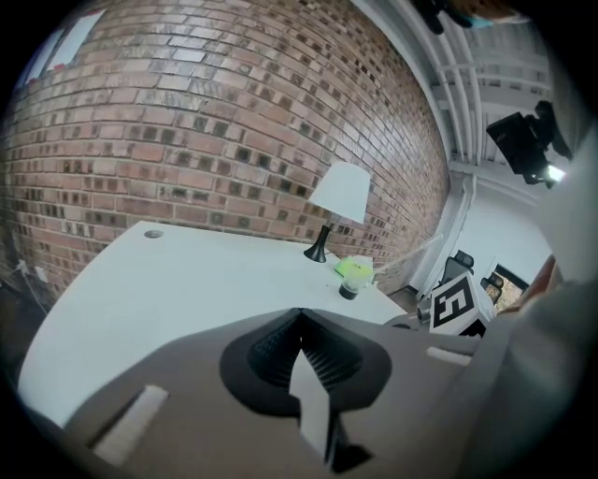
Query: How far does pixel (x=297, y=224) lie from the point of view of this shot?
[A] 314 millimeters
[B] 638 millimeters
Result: B
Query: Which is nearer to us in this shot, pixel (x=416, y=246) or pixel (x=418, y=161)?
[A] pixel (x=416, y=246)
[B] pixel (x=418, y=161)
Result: B
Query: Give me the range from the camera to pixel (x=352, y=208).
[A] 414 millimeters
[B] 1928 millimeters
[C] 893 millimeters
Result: A
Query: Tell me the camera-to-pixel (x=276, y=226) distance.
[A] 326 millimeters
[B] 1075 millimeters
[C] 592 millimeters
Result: C
